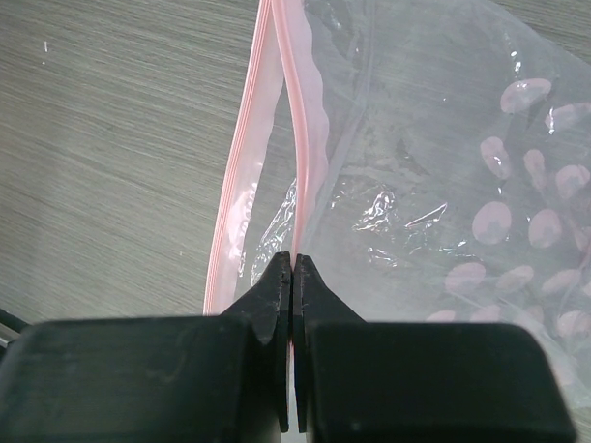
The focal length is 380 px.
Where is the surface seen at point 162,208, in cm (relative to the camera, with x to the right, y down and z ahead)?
(-14.1, -1.4, 40.1)

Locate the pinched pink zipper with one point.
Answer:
(306, 150)

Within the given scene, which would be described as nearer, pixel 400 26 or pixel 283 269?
pixel 283 269

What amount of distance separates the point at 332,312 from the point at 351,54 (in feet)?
1.019

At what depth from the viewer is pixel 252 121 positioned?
14.46 inches

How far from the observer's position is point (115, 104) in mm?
400

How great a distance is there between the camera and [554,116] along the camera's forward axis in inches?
11.63

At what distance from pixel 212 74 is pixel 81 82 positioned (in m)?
0.158

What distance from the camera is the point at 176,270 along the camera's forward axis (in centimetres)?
40.6

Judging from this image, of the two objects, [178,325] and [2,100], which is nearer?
[178,325]

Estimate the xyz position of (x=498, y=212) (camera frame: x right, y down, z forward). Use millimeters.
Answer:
(174, -8, 319)

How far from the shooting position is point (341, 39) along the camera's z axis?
34.2 centimetres

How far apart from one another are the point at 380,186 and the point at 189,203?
19.3 cm

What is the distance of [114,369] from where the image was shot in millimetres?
33

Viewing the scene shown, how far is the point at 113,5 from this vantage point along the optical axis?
0.385 meters

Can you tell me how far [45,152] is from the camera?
43.5 centimetres

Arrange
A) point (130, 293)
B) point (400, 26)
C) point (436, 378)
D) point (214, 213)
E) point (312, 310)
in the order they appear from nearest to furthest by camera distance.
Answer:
point (436, 378) → point (312, 310) → point (400, 26) → point (214, 213) → point (130, 293)

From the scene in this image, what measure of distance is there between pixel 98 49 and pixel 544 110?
430 mm
